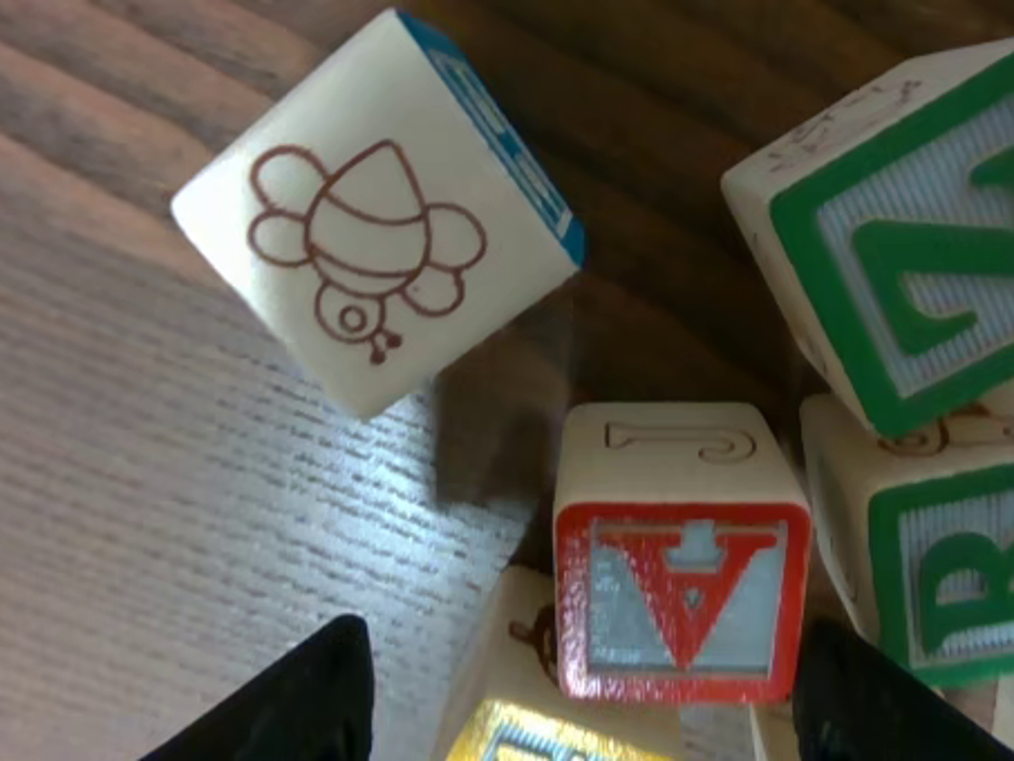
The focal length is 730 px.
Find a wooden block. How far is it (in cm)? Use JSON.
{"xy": [679, 506], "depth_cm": 8.1}
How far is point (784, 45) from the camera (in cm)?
9.1
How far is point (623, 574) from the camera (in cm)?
8.4
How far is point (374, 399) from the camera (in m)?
0.077
